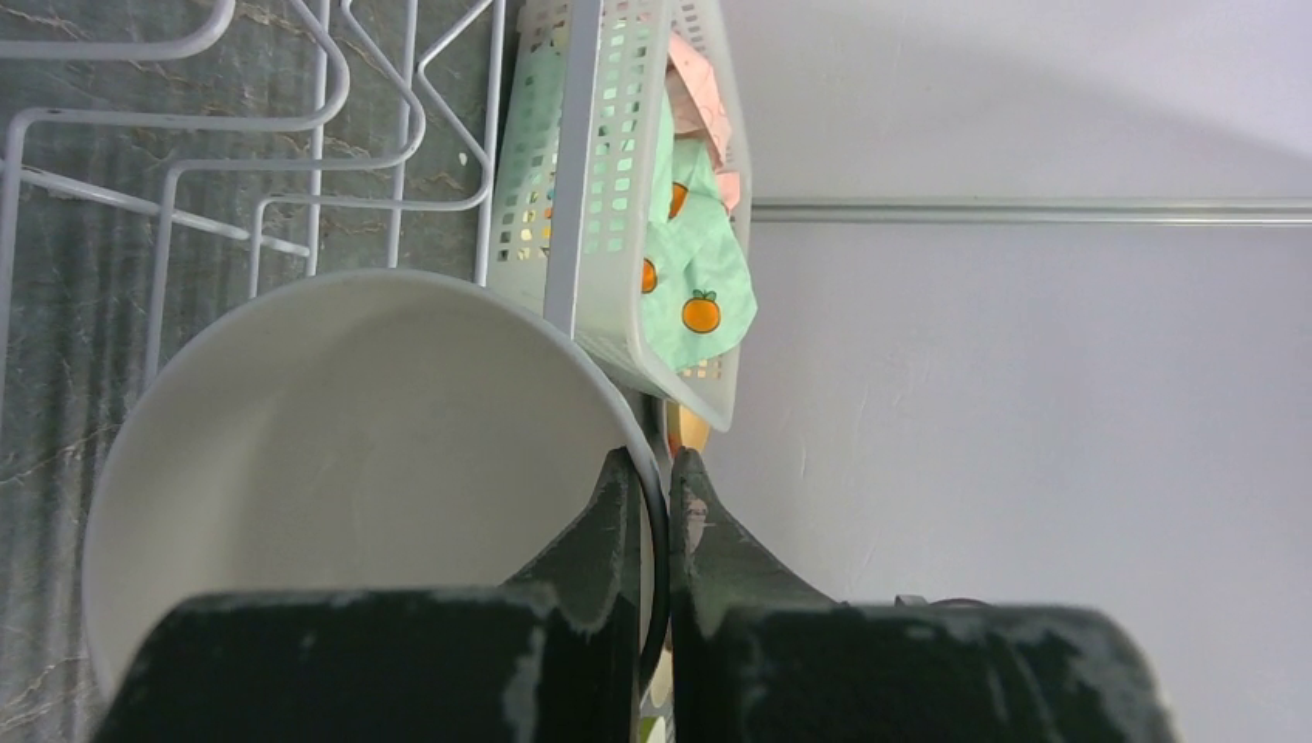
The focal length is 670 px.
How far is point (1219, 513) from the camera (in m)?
0.837
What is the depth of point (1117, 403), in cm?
87.3
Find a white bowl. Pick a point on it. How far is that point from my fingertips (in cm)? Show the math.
Where the fingertips would meet: at (657, 457), depth ≈ 14.9 cm
White bowl: at (370, 434), depth ≈ 16.2 cm
Forward = object depth - fingertip depth = 16.2 - 14.9 = 1.3 cm
Right of the fingertips ≈ -7.0 cm
Down from the fingertips ≈ -0.4 cm
Straight-line distance = √(forward² + right² + down²) = √(1.3² + (-7.0)² + (-0.4)²) = 7.1 cm
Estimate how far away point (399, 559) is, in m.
0.165
